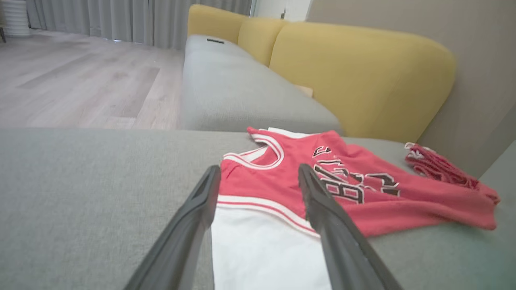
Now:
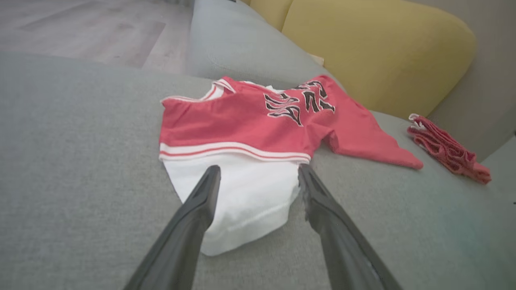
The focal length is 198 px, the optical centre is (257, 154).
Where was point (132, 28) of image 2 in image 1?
[127, 76]
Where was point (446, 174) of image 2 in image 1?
hidden
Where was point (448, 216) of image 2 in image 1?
[464, 258]
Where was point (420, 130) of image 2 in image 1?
[418, 159]
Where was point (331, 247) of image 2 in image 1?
on the gripper
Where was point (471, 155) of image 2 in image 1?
[475, 182]
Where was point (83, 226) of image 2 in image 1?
out of view
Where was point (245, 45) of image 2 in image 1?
[236, 88]
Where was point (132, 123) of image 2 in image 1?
[126, 203]
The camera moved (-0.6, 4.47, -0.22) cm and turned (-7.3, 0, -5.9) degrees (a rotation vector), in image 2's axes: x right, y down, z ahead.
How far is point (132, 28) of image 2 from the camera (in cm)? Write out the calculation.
Same point in image 1: (127, 76)
Lens distortion: too large to triangulate
Depth ~ 149.6 cm
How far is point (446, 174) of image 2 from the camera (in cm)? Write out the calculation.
Same point in image 1: hidden, so can't triangulate
Depth ~ 35.5 cm
